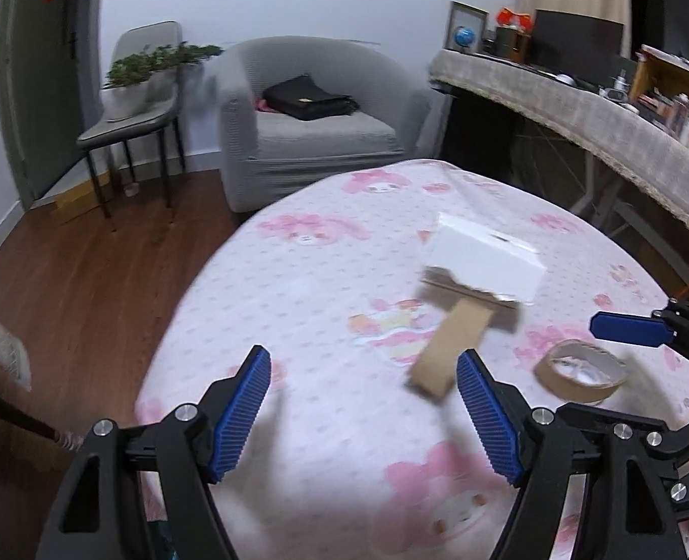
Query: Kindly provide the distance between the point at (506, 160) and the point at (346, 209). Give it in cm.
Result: The vector from the point at (506, 160) to the point at (346, 209) has a length of 165.3 centimeters.
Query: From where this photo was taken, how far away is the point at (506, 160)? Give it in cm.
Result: The point at (506, 160) appears at a camera distance of 149.5 centimeters.
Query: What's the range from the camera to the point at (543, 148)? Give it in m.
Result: The z-distance from the camera to the point at (543, 148) is 1.239 meters.
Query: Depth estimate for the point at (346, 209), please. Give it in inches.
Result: The camera is separated from the point at (346, 209) by 10.4 inches.
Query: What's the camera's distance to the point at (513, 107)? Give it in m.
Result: Along the camera's viewing axis, the point at (513, 107) is 0.918 meters out.
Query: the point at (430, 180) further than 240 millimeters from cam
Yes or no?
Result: yes
